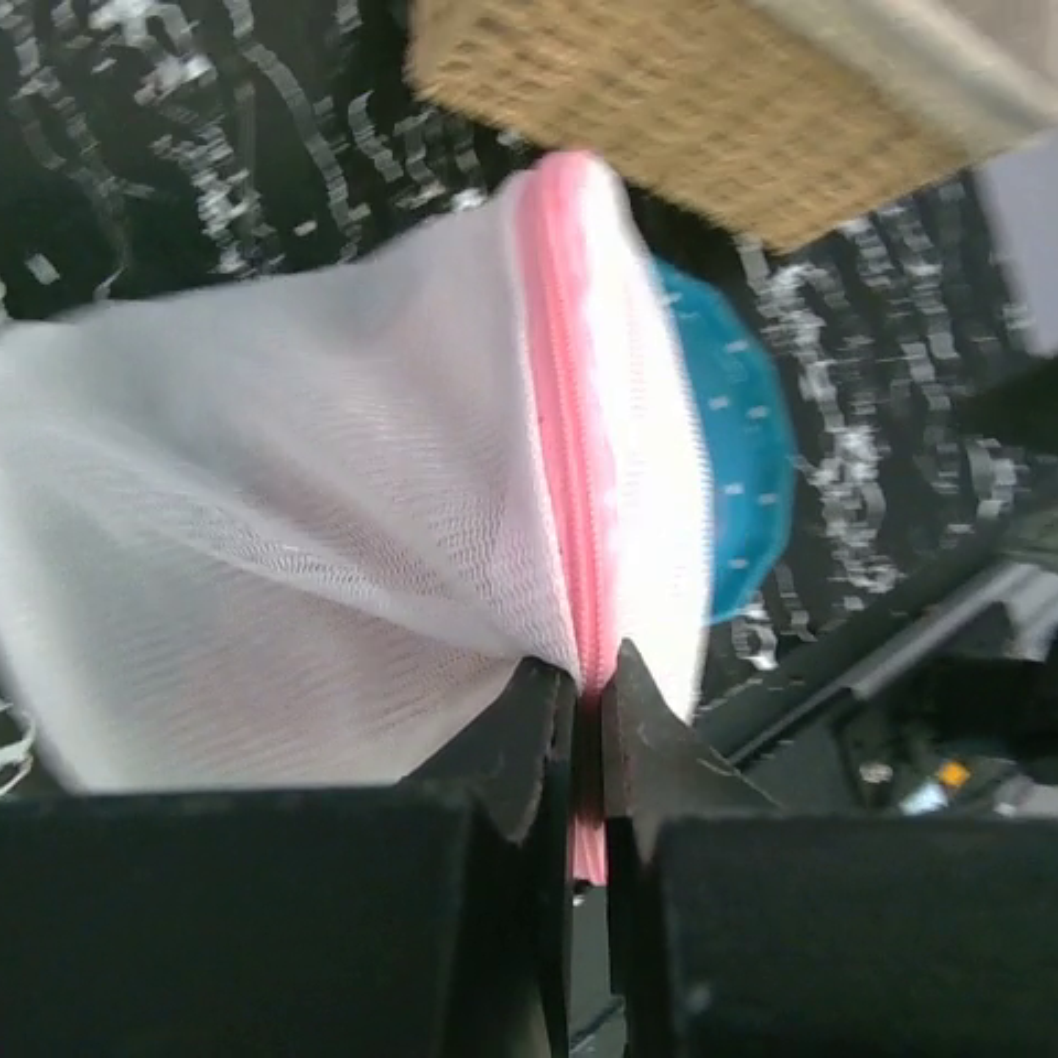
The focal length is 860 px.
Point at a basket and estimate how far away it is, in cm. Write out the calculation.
Position in the image: (772, 115)
Endpoints: (497, 125), (1052, 125)
Apparent size = 1052 - 497 = 555 px
Actual size ≈ 26.1 cm
Distance from the camera = focal length · actual size / apparent size = 860 · 26.1 / 555 = 40.4 cm
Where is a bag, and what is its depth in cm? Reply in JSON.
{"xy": [459, 397], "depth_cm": 14.3}
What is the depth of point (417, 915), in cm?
3.2
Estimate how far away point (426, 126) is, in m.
0.406
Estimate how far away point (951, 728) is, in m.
0.538
